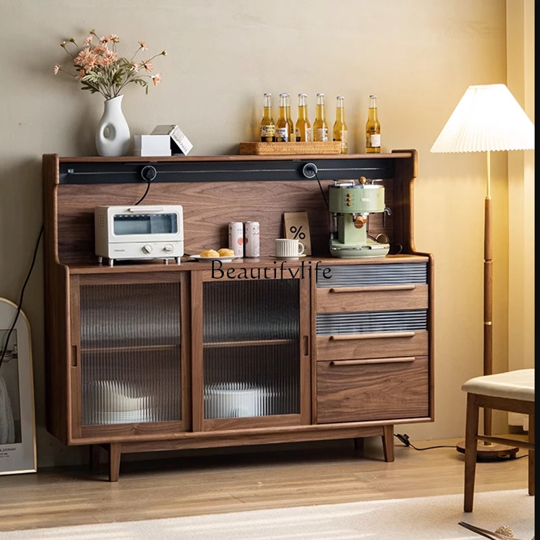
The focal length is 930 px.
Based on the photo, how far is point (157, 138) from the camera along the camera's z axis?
150 inches

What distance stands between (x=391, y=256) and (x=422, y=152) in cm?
60

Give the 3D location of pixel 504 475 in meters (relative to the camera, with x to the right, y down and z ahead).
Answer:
(0.95, 0.84, 3.77)

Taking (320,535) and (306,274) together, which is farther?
(306,274)

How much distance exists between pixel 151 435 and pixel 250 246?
0.91 m

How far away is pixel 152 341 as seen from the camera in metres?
3.70

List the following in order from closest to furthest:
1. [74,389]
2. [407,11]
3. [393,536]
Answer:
[393,536] → [74,389] → [407,11]

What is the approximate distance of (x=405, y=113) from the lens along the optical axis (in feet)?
14.0

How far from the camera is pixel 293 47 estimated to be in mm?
4105

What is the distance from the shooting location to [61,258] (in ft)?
12.8

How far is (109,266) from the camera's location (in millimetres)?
3615

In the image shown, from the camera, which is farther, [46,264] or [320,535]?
[46,264]

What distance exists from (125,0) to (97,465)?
1958mm

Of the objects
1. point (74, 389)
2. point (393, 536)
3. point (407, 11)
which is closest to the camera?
point (393, 536)

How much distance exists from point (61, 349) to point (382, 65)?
1.91m

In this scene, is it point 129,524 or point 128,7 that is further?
point 128,7

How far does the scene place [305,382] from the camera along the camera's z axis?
382cm

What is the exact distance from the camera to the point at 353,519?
3213 millimetres

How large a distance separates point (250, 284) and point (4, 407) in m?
1.12

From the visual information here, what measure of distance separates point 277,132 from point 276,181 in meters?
0.23

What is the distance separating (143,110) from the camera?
156 inches

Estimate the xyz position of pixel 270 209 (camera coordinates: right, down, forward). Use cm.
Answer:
(0, -27, 412)

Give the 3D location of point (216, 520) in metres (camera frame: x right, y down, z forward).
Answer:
(-0.18, 0.86, 3.19)
